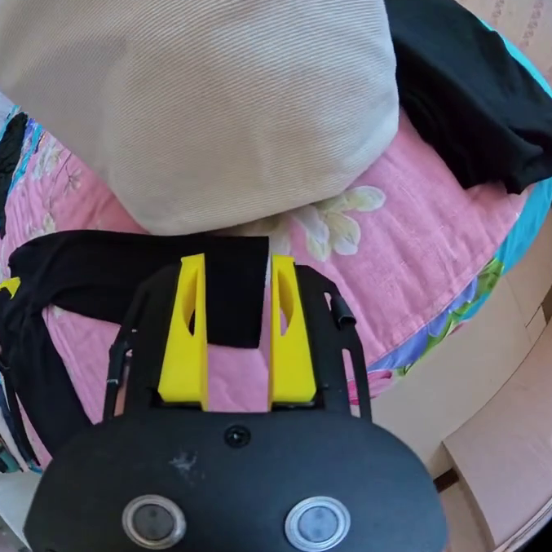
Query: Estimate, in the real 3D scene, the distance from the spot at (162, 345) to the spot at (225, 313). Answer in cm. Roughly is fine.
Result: 18 cm
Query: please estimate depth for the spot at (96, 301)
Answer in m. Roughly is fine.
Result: 0.28 m
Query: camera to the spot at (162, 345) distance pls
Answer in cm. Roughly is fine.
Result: 7 cm
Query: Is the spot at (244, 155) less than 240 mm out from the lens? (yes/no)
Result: Yes
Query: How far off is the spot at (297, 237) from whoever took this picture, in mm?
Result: 237 mm
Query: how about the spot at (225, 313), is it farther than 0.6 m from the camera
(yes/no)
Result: No
